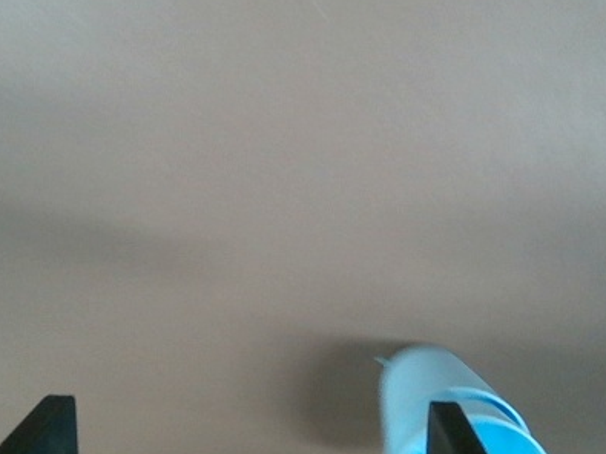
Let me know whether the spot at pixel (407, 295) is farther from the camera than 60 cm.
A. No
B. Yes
A
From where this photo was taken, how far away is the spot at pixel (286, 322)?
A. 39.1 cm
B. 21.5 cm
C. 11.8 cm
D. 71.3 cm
A
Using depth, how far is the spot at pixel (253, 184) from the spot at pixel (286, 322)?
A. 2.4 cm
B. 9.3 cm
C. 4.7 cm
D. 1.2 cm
B
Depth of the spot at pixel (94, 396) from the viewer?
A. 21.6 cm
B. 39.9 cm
B
